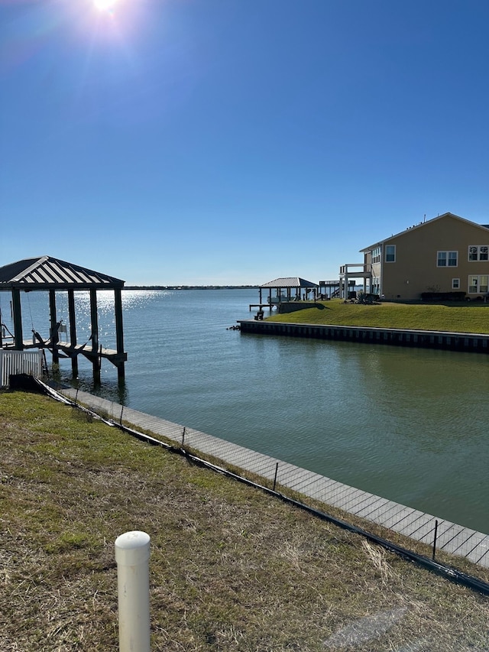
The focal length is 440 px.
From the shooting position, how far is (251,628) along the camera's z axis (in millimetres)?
3723

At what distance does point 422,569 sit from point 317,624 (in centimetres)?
185

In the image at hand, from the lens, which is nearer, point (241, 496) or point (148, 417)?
point (241, 496)

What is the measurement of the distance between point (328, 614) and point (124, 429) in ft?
23.2

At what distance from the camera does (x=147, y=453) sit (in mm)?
8375

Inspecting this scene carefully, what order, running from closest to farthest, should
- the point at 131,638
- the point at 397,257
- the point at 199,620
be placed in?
the point at 131,638 → the point at 199,620 → the point at 397,257

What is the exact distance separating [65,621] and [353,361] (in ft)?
82.8

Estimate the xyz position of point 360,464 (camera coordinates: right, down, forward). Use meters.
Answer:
(2.78, 3.32, 10.48)

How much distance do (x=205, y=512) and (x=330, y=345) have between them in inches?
1164

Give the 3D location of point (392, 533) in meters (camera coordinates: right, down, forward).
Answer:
(2.12, 2.97, 6.27)

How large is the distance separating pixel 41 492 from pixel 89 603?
238 centimetres

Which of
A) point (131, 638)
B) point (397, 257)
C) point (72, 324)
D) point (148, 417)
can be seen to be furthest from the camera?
point (397, 257)

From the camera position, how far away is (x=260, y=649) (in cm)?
350

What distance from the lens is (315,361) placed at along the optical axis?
90.6ft

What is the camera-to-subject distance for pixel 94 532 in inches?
191

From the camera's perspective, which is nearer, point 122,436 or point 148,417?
point 122,436

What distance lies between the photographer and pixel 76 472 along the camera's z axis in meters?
6.65

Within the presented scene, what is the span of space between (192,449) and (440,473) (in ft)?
18.9

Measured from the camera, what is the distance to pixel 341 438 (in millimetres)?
12484

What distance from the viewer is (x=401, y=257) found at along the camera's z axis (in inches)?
1682

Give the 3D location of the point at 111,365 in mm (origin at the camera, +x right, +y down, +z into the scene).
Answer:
(-8220, 2464, 27094)

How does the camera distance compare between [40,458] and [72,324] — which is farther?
[72,324]

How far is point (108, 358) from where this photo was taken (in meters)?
21.1
